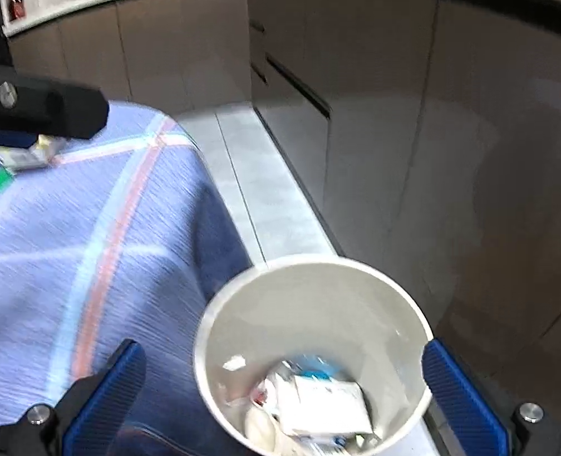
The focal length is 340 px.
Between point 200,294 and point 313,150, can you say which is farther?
point 313,150

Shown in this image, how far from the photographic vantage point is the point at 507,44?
0.892 ft

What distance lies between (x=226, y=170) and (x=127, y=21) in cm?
92.1

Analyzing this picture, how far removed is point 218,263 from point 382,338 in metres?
0.193

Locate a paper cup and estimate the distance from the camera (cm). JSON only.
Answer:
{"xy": [262, 427], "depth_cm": 35.5}

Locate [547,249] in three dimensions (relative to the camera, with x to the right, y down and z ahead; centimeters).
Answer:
(28.6, 2.0, 28.5)

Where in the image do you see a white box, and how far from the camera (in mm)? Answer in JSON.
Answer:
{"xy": [324, 404], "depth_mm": 375}

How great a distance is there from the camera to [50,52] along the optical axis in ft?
4.117

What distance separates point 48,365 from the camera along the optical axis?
0.145 metres

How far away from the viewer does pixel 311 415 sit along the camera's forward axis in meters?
0.361

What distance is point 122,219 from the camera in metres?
0.235

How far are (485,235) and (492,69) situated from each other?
20.9 centimetres

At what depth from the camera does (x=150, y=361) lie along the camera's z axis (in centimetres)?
19.0

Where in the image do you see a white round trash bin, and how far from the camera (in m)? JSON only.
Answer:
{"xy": [313, 308], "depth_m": 0.377}

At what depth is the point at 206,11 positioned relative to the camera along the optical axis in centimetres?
139.4

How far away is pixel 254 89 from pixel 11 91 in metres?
1.754

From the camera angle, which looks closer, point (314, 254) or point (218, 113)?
point (314, 254)

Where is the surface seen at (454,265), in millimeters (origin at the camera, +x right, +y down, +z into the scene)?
(260, 54, 463)

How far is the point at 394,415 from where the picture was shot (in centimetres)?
31.3

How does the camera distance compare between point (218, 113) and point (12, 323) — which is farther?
point (218, 113)
